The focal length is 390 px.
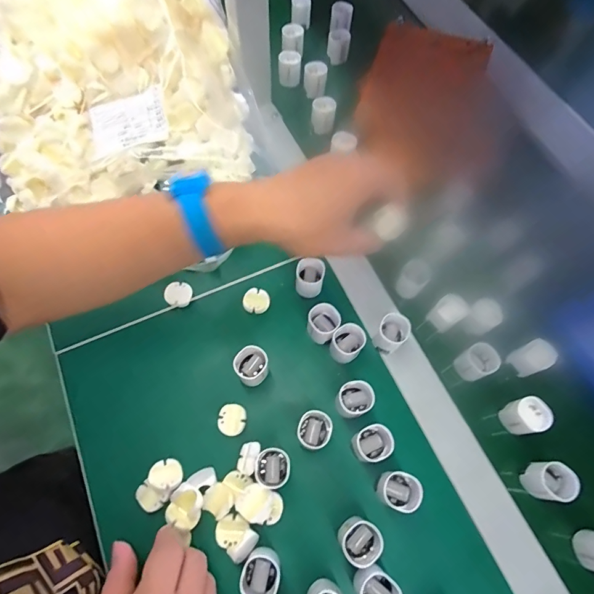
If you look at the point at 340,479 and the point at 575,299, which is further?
the point at 575,299

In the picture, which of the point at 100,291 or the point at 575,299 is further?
the point at 575,299

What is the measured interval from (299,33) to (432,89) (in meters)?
0.211

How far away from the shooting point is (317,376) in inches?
15.26

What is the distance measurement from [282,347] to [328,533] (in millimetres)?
170

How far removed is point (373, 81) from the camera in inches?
23.05

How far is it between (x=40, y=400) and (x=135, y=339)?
877mm

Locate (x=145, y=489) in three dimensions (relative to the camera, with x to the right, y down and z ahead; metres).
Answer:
(-0.131, 0.167, 0.339)

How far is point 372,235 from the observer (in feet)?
1.084

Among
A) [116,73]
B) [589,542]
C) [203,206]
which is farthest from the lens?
[116,73]

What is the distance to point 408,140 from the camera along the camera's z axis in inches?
24.33

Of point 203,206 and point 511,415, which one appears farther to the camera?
point 511,415

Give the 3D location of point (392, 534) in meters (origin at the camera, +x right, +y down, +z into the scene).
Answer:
(0.081, 0.201, 0.331)

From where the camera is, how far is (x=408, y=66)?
57.2cm

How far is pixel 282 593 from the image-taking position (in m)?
0.319

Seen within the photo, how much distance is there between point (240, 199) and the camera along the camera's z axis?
0.940 ft

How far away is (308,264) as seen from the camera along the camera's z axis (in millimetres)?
413

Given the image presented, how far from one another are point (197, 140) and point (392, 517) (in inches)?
17.66

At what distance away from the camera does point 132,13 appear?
44.3 centimetres

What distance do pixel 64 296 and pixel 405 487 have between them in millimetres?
320

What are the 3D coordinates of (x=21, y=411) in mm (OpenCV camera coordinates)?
(-736, 307, 1044)

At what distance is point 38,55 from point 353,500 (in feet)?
1.792

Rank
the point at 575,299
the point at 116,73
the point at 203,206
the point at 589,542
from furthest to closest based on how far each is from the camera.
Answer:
the point at 575,299 → the point at 116,73 → the point at 589,542 → the point at 203,206
